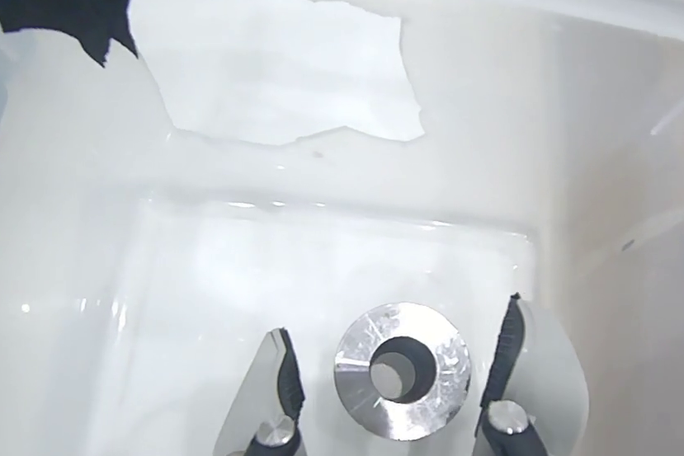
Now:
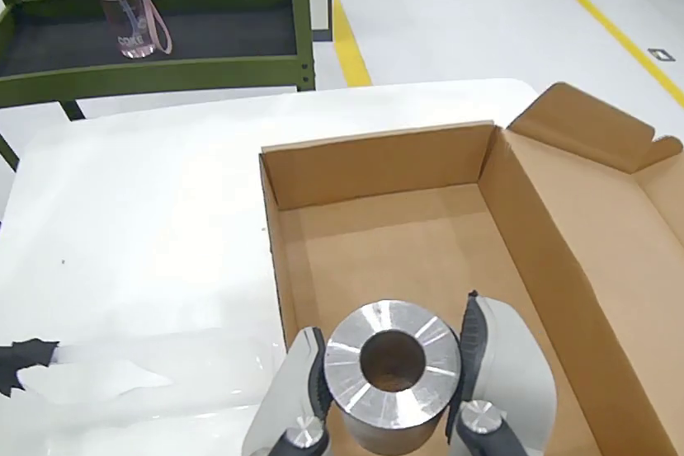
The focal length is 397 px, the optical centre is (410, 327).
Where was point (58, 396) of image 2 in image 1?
[187, 110]
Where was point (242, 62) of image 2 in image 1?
out of view
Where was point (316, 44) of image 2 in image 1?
out of view
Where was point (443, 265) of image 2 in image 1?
out of view
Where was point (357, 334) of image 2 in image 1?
moved
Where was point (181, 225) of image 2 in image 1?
out of view
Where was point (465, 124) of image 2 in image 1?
out of view
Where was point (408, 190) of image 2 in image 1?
out of view
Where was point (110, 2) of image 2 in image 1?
out of view
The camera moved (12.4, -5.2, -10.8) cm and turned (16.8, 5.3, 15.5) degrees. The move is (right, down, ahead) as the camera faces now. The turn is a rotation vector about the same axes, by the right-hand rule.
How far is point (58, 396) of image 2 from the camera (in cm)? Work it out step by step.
Match in image 1: (187, 110)
Lens distortion: too large to triangulate
Depth ≈ 23.2 cm
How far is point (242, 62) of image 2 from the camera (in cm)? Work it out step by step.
Match in image 1: out of view, so can't triangulate
Depth ≈ 70.9 cm
